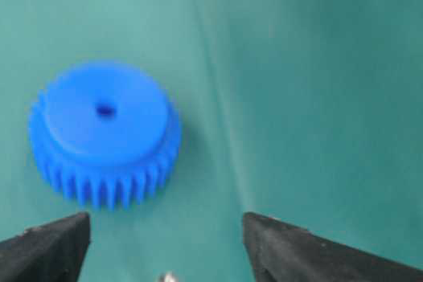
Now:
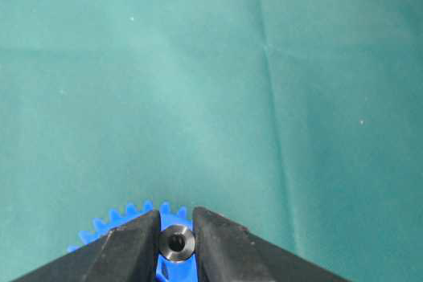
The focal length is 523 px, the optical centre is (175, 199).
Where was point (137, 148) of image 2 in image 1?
[93, 41]
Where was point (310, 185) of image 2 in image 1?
[233, 68]
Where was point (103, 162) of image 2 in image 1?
[64, 50]
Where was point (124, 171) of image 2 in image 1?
[81, 56]
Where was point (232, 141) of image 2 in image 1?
[169, 37]
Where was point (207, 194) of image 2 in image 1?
[150, 72]
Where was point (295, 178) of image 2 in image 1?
[221, 63]
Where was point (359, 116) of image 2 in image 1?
[270, 23]
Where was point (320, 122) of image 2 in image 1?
[239, 26]
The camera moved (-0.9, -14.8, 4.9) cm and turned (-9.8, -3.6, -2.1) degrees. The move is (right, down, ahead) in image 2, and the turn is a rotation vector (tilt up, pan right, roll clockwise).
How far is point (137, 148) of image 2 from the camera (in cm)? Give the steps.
In image 1: (93, 41)
Lens distortion: small
Without the rotation = (93, 41) rotated by (9.8, 3.6, 2.1) degrees = (130, -64)
Disparity in y = -64 - 148 = -212 px
Pixels from centre = -64 - 199 = -263 px
Depth = (focal length × move down - pixels from centre × move ahead) / disparity = (523 × (-14.8) - (-263) × 4.9) / (-212) = (-7740.4 - (-1288.7)) / (-212) = -6451.7 / (-212) = 30.4 cm
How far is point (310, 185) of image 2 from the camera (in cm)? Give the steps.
In image 1: (233, 68)
Lens distortion: small
Without the rotation = (233, 68) rotated by (9.8, 3.6, 2.1) degrees = (278, -31)
Disparity in y = -31 - 185 = -216 px
Pixels from centre = -31 - 199 = -230 px
Depth = (focal length × move down - pixels from centre × move ahead) / disparity = (523 × (-14.8) - (-230) × 4.9) / (-216) = (-7740.4 - (-1127)) / (-216) = -6613.4 / (-216) = 30.6 cm
